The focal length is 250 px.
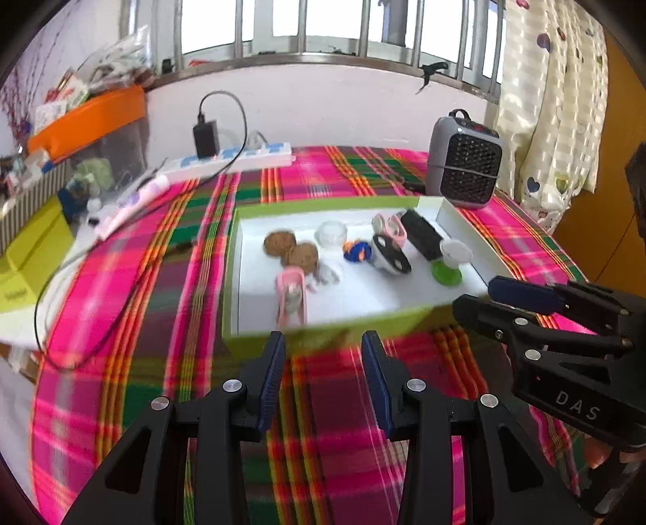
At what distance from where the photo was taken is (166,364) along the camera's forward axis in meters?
0.151

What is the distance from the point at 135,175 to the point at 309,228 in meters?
0.459

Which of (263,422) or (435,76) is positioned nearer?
(263,422)

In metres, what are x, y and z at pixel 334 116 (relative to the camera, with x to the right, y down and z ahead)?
(0.026, -0.366, 0.491)

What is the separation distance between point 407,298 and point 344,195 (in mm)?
181

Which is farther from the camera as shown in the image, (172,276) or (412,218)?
(412,218)

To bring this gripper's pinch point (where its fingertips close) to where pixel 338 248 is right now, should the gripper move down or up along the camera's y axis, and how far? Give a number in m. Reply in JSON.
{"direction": "up", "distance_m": 0.060}

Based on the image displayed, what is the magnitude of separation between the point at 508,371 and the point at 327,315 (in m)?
0.161

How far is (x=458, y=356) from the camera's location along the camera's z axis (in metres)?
0.164

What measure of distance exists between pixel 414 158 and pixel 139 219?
0.538 metres

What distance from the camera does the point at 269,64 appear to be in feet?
1.251

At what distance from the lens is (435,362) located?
0.161 metres

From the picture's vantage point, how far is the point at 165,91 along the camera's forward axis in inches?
14.02

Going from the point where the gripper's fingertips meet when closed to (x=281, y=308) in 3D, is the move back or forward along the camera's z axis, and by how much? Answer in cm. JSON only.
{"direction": "forward", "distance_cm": 4.0}

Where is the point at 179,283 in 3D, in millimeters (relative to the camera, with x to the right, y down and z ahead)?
(-134, 8, 206)

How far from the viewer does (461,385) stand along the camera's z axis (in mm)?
147

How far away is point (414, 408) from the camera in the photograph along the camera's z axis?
0.068 metres

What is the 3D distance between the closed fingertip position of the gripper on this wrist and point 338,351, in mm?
42

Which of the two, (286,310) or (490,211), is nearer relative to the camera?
(286,310)

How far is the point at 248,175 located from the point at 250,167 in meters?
0.025

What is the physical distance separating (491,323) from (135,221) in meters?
0.410

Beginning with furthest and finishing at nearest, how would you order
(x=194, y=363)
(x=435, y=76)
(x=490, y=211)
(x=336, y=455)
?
(x=435, y=76), (x=490, y=211), (x=194, y=363), (x=336, y=455)

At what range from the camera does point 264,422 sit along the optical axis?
6.7 centimetres

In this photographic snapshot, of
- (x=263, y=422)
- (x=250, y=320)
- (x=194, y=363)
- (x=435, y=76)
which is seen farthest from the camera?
(x=435, y=76)

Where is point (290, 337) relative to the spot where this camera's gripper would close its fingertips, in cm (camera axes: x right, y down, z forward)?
(-1.9, 0.3, 1.3)

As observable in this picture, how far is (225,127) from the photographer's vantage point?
1.521 feet

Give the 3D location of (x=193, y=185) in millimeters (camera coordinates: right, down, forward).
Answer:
(-214, -147, 353)
